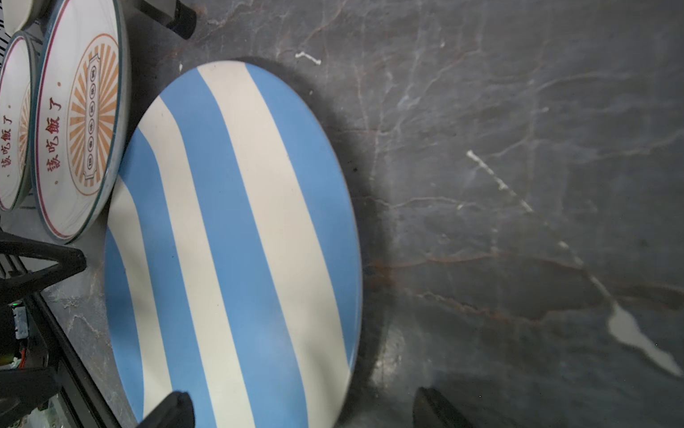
[request] Estimate depth: the spot at pixel (x=90, y=39). (Unit: mm)
[reply] 244 mm
[request] Compute the depth of the spot at pixel (x=80, y=388) in camera coordinates. (Unit: mm)
[reply] 229 mm
[request] Need depth of the spot at pixel (x=232, y=89) from the camera. (Unit: mm)
[reply] 142 mm
[request] How far does the spot at pixel (x=513, y=423) lie from the point of view of this shot? (Unit: mm)
[reply] 88 mm
[request] Is the spot at pixel (x=330, y=68) or the spot at pixel (x=630, y=37) the nearer one?
[reply] The spot at pixel (x=630, y=37)
[request] Give me the depth of the spot at pixel (x=417, y=368). (Unit: mm)
[reply] 101 mm
[request] I want to know how far the spot at pixel (x=630, y=37) is from the spot at pixel (x=330, y=68). (Unit: mm)
[reply] 86 mm
[request] How far apart are the spot at pixel (x=232, y=89) and the spot at pixel (x=513, y=423) in real space, point to point? (Unit: mm)
[reply] 160 mm
